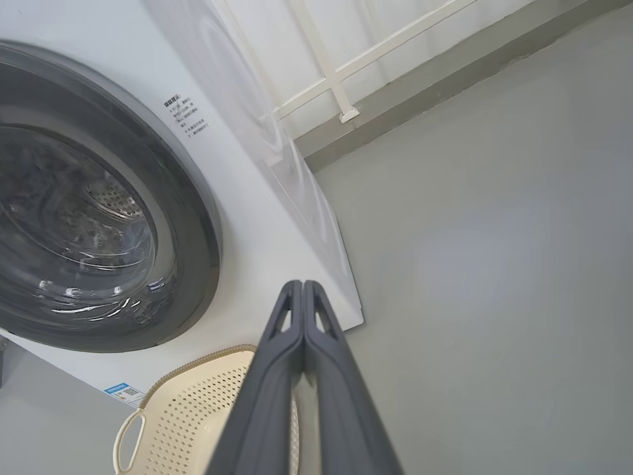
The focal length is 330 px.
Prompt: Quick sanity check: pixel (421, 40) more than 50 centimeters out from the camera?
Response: Yes.

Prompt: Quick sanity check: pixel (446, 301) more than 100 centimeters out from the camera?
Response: No.

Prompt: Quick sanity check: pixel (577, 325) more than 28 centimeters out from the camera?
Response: Yes.

